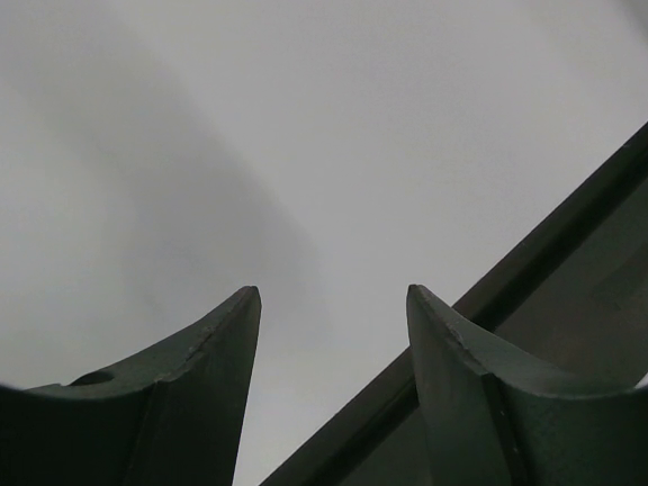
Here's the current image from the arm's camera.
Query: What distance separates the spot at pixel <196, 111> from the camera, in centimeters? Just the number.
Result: 26.1
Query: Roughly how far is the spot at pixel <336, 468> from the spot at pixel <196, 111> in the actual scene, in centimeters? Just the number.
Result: 24.5
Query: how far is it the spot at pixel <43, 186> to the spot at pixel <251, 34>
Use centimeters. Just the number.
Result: 14.7
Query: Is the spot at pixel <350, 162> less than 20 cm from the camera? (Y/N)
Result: N
